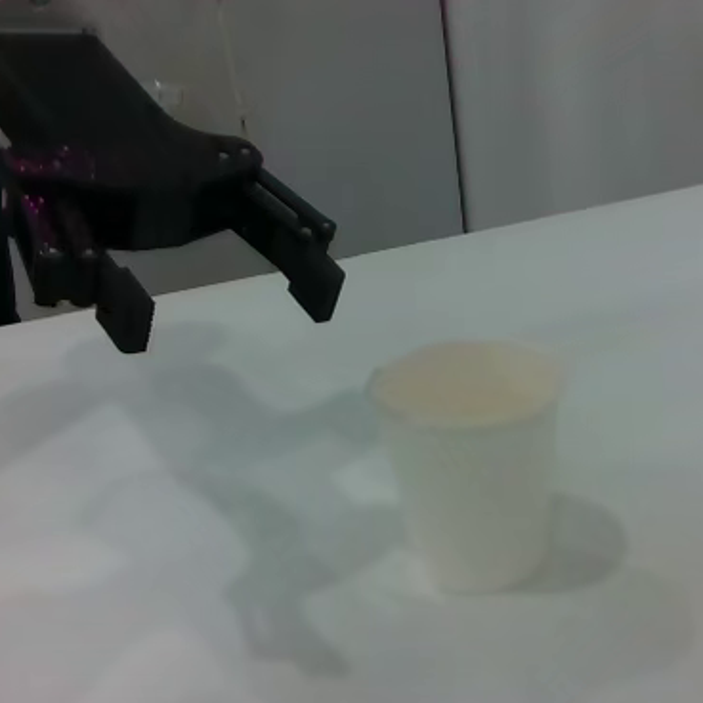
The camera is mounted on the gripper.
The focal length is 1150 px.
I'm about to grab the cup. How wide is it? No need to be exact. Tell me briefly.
Close to 62 mm.

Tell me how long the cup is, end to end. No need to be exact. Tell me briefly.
It's about 100 mm long.

